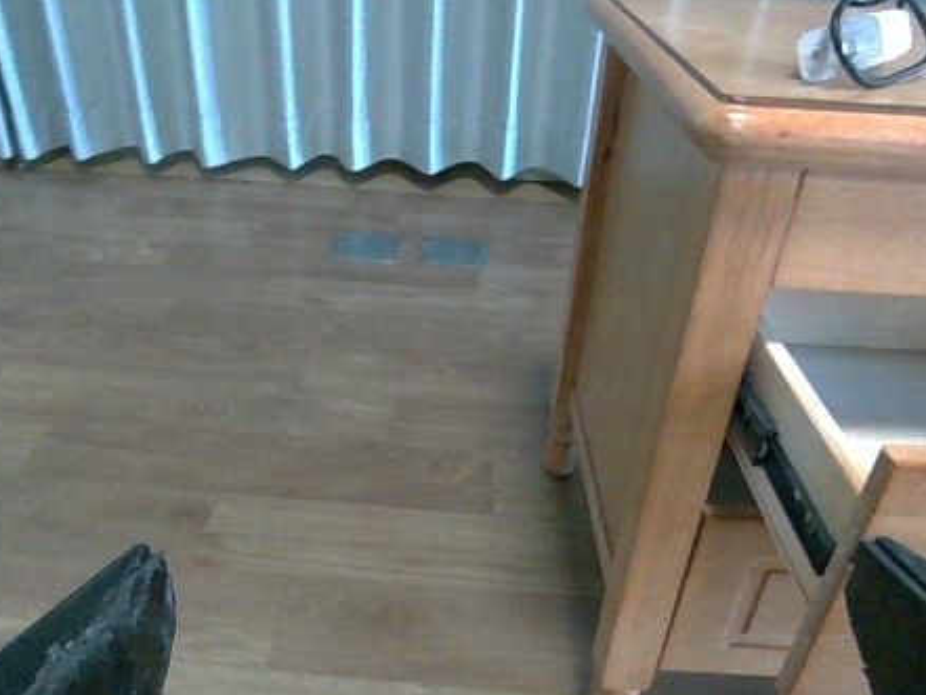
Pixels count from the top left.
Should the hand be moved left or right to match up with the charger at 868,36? Right.
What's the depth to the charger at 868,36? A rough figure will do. 387 mm.
